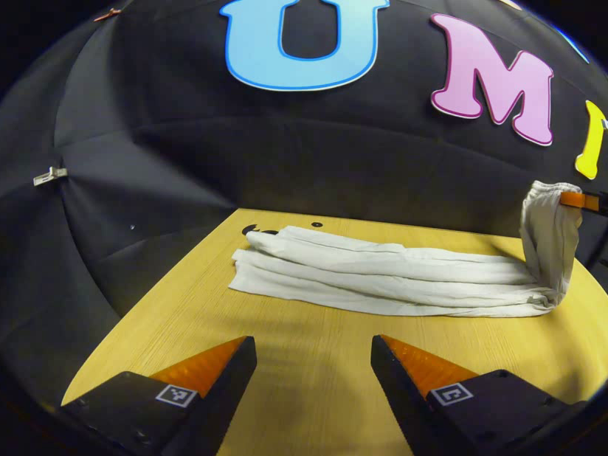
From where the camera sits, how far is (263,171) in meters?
0.54

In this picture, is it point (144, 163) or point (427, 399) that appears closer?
point (427, 399)

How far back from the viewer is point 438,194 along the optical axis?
0.48 metres

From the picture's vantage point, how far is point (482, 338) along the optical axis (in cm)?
23.9

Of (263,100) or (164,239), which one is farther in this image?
(164,239)

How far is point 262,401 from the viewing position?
0.18 meters

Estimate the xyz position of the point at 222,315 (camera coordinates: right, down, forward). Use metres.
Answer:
(-0.118, 0.140, 0.302)

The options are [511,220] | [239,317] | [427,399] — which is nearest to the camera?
[427,399]

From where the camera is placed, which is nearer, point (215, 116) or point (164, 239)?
point (215, 116)

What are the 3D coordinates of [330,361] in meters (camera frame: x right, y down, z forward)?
(0.030, 0.179, 0.237)

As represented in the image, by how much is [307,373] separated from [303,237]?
345mm

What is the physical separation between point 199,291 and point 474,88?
0.65 m

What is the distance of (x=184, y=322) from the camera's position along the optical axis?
281 millimetres

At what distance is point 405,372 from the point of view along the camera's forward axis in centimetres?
9.0

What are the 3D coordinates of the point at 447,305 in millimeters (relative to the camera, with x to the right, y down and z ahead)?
(230, 140, 310)

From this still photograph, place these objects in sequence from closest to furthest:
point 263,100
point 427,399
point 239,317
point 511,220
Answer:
point 427,399
point 239,317
point 263,100
point 511,220

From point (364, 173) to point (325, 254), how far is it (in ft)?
0.72

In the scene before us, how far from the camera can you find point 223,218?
655 mm

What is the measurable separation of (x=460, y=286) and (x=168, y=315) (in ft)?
1.60

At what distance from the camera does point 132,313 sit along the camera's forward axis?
0.899 feet

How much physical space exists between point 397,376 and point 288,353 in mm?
192

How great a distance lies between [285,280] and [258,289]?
50 mm

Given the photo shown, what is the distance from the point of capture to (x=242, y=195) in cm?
60.5
